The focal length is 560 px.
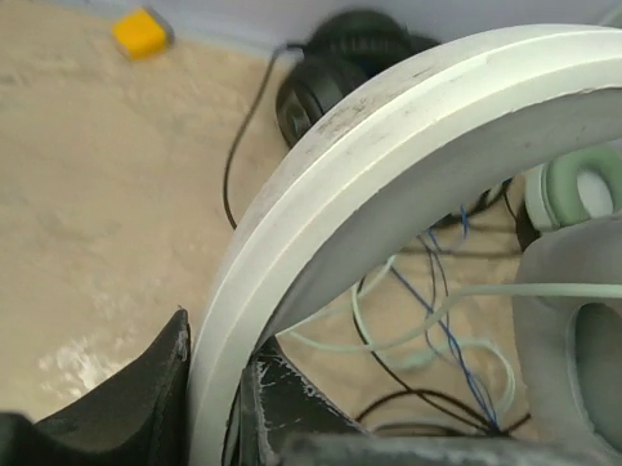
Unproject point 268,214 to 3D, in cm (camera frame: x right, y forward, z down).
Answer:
(-0.8, 10.5, -0.4)

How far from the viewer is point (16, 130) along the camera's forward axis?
0.474 m

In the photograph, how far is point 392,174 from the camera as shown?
96 millimetres

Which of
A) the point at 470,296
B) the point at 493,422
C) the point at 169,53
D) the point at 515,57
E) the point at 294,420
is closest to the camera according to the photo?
the point at 294,420

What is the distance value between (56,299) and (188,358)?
35.8 centimetres

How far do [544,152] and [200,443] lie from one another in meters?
0.088

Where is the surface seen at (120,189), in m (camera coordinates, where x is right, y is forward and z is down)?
(-0.168, 0.470, -0.038)

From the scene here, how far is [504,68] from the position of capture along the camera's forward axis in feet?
0.332

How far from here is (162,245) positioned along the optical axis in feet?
1.500

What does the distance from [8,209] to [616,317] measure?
1.437 ft

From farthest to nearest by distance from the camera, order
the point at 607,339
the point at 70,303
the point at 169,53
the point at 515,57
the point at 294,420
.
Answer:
the point at 169,53 → the point at 70,303 → the point at 607,339 → the point at 515,57 → the point at 294,420

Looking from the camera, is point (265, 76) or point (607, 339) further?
point (265, 76)

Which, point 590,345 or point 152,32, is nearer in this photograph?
point 590,345

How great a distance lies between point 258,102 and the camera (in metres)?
0.541

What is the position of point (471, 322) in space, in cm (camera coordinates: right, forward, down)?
(13.5, 48.6, 7.6)

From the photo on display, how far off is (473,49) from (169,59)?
1.599 feet

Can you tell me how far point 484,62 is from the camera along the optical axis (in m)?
0.104

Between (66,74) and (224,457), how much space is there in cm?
50.4

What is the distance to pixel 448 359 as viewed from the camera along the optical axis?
1.531 ft

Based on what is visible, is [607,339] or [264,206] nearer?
[264,206]

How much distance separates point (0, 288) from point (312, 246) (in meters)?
0.401

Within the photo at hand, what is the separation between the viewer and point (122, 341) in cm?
41.6

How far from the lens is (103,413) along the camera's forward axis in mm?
76
